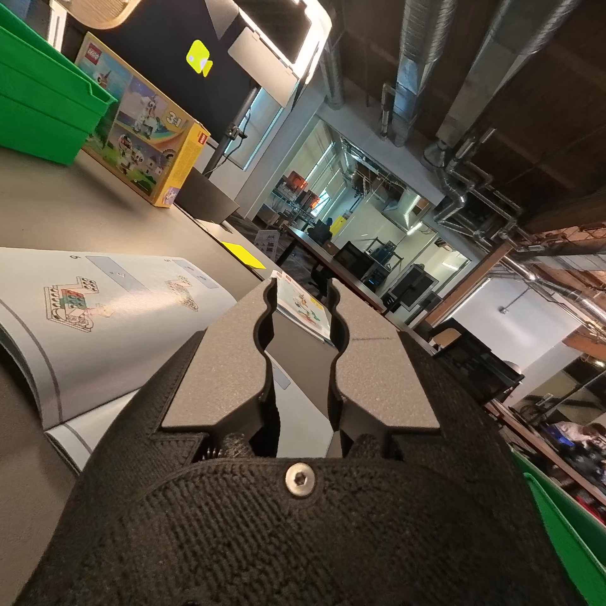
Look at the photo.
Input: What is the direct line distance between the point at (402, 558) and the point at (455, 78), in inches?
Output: about 181.7in
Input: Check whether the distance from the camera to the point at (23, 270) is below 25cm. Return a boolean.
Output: true
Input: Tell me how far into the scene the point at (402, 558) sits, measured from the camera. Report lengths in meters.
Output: about 0.041m
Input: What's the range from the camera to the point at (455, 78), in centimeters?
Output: about 316.0cm
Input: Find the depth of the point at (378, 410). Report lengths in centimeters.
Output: about 6.7cm
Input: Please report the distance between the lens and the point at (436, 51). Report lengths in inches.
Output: about 95.4in
